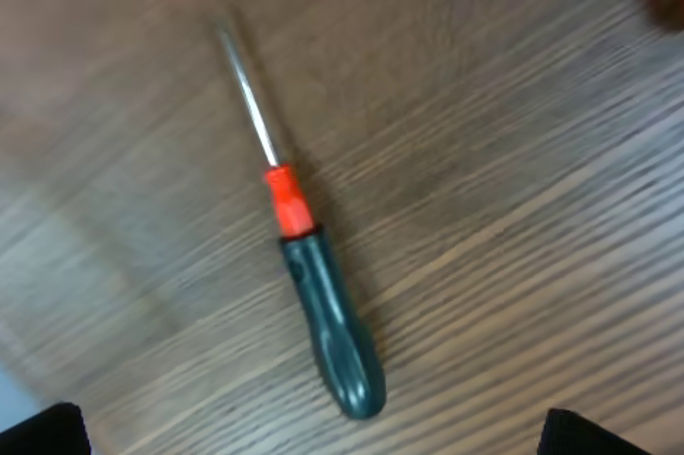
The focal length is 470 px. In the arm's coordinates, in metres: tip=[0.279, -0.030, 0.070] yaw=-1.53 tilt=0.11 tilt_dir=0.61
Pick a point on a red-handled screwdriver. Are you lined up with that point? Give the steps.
Red-handled screwdriver: pixel (340, 337)
Spot straight below the gripper: (325, 296)
Error right in the image ≈ 0.005 m
Error up in the image ≈ -0.016 m
Image right, in the arm's axes = (cos(yaw), sin(yaw)) = (cos(-1.53), sin(-1.53)) = (0.041, -0.999)
Image up, in the arm's axes = (-sin(yaw), cos(yaw)) = (0.999, 0.041)
Move = error right × image right + error up × image up = 0.005 × (0.041, -0.999) + (-0.016) × (0.999, 0.041) = (-0.016, -0.006) m
Target = tip + move = (0.279, -0.030) + (-0.016, -0.006) = (0.263, -0.036) m
Length of the move = √((-0.016)² + (-0.006)²) = 0.017 m
Lined up (within 0.02 m)? 0.017 < 0.02, so yes
